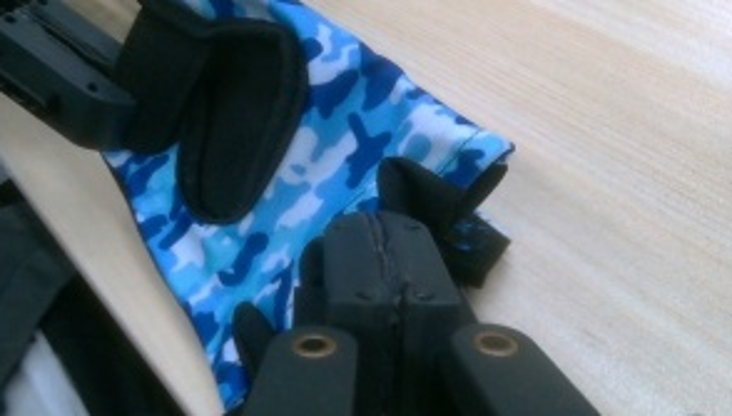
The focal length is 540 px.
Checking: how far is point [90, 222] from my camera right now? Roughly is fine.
Roughly 20 centimeters from the viewpoint.
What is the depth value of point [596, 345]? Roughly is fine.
Maybe 15 centimeters.
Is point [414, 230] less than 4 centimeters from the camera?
No.
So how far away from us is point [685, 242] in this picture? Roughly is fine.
It's roughly 16 centimeters from the lens.
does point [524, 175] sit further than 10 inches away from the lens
No.
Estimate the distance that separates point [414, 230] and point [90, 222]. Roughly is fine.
Best guess: 15 centimeters.
